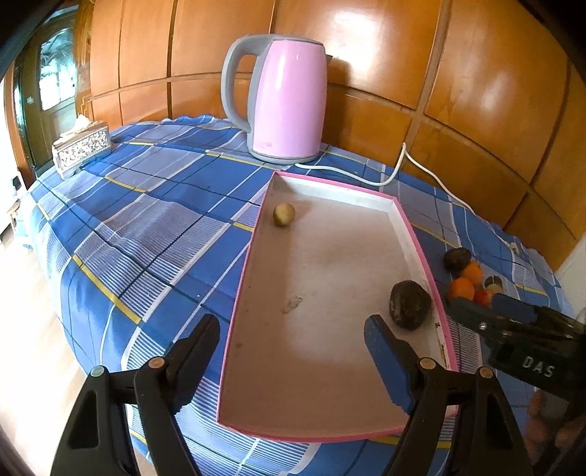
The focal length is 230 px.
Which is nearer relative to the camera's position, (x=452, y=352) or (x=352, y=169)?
(x=452, y=352)

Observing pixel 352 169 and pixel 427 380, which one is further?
pixel 352 169

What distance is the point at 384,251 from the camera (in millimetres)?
260

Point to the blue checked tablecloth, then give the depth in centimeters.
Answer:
(146, 234), 22.9 centimeters

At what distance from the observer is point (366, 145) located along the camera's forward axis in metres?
0.48

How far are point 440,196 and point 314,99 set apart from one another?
0.34 m

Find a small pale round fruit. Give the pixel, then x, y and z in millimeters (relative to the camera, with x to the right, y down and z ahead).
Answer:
(283, 215), at (-8, -44, 247)

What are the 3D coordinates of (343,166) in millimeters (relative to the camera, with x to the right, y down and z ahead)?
(104, -176, 415)

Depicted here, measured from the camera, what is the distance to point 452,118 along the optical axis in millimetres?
337

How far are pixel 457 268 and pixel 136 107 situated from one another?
1.12 metres

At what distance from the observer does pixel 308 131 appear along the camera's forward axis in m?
0.35

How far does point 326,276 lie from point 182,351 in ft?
0.54

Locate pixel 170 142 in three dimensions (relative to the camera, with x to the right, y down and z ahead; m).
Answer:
(-0.293, -0.275, 0.442)

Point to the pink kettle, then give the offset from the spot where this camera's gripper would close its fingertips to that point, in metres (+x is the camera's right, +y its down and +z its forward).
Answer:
(287, 99), offset (-0.005, -0.286, 0.170)

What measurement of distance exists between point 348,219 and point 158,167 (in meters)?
0.36

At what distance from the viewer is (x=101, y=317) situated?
15.4 centimetres

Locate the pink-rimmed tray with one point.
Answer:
(237, 293)

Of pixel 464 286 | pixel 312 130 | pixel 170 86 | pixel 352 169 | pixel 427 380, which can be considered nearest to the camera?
pixel 427 380

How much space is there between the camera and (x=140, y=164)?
1.185 feet

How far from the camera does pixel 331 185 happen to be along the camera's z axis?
0.997 feet

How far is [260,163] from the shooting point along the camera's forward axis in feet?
1.24

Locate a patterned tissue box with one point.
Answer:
(81, 147)
